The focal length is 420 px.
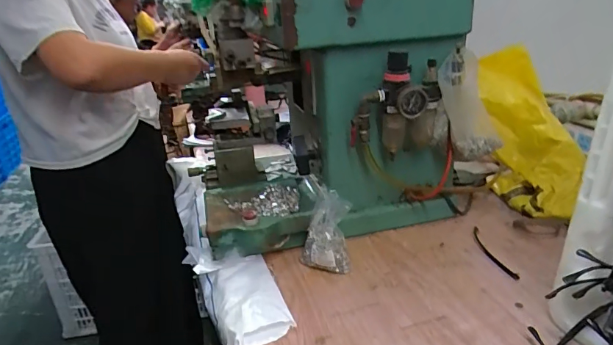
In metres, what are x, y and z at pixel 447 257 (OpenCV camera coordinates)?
(0.213, 0.129, 0.640)

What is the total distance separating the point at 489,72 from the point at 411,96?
0.307 m

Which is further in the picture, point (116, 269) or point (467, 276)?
point (116, 269)

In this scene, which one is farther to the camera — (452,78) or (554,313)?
(452,78)

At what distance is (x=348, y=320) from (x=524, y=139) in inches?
19.68

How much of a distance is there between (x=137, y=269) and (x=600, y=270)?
40.62 inches

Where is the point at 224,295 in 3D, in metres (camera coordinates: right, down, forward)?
(-0.115, 0.173, 0.593)

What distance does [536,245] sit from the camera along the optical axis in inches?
25.67

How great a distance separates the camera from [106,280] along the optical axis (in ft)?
3.670

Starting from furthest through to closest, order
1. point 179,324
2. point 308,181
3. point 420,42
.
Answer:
1. point 179,324
2. point 308,181
3. point 420,42

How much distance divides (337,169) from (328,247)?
13.0cm

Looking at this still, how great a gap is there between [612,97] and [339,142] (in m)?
0.346

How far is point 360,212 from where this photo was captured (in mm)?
710

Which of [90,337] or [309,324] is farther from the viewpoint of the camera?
[90,337]

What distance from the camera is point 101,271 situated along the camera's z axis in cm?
109.8

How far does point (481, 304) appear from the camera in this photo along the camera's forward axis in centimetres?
54.4

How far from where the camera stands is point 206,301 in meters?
0.637

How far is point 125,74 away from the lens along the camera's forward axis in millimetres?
794

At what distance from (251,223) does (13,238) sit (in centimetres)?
226.8

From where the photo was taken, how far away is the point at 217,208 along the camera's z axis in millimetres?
702

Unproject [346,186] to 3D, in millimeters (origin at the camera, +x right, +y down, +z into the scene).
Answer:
(64, 23, 676)

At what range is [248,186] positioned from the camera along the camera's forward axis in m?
0.752

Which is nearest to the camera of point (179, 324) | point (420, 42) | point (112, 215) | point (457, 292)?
point (457, 292)
